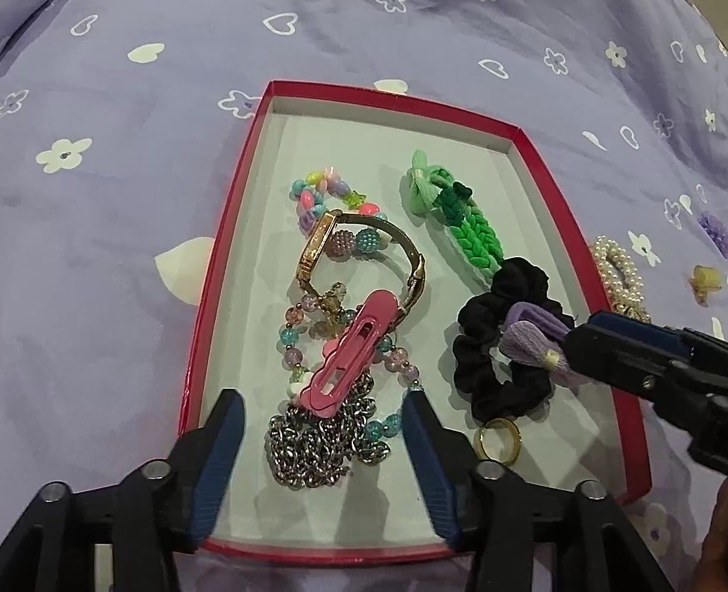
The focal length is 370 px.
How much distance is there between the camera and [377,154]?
0.249 metres

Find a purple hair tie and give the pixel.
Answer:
(535, 340)

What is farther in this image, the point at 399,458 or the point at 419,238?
the point at 419,238

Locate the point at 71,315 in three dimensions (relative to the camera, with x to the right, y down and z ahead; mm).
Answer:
(-137, 9, 135)

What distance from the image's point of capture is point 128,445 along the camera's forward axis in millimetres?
116

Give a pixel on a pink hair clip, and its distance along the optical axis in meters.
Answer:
[349, 352], 0.146 meters

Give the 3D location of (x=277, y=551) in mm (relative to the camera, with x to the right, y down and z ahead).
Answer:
(-29, 91, 107)

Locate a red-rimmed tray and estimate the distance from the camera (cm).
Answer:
(232, 199), 16.8 cm

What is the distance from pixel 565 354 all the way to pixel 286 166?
0.190 meters

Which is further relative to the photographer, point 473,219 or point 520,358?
point 473,219

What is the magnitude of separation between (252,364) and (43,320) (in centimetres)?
10.9

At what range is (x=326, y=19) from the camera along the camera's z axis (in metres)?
0.311

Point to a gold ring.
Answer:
(499, 439)

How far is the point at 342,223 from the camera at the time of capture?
0.186 meters

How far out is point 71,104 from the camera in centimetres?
20.4

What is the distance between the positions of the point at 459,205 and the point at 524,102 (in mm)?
239

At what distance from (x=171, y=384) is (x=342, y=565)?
100 millimetres

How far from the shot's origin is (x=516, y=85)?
347 mm

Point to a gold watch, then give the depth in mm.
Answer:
(361,259), 195 mm

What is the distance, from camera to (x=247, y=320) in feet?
0.525

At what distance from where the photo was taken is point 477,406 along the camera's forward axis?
6.05 inches

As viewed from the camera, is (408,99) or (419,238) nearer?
(419,238)

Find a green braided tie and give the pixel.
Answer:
(460, 217)
